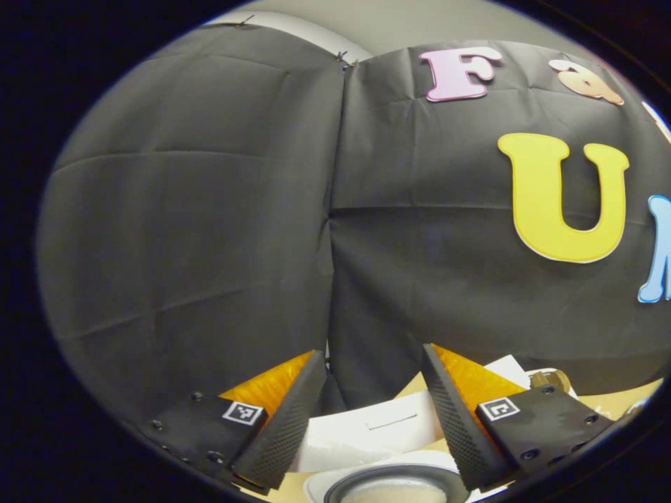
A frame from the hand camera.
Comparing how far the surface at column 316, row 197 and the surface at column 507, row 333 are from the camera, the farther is the surface at column 316, row 197.
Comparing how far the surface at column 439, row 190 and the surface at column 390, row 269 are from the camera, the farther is the surface at column 390, row 269.
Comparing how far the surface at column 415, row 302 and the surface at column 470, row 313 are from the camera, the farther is the surface at column 415, row 302.
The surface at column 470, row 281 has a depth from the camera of 18.3 in.
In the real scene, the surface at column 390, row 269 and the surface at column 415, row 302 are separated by 5.0 in, point to point.
